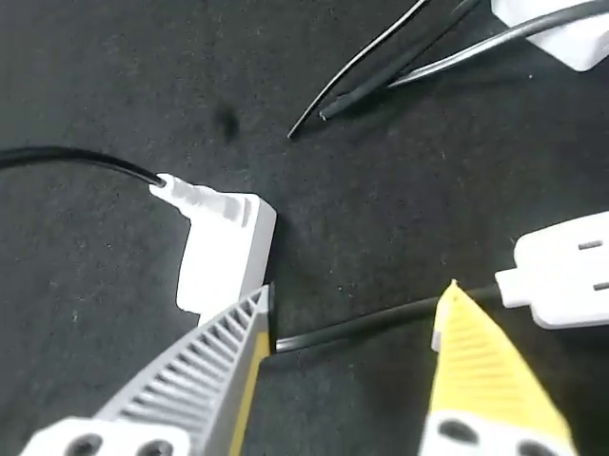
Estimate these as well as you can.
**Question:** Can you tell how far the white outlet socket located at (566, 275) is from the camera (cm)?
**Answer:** About 12.3 cm.

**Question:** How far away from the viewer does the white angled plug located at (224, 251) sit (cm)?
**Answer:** Depth: 16.4 cm.

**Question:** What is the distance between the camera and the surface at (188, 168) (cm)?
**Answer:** Looks like 20.6 cm.

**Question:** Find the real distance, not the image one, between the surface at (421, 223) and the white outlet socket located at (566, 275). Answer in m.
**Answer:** It's about 0.050 m.

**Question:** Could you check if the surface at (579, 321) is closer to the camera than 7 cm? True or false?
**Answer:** false

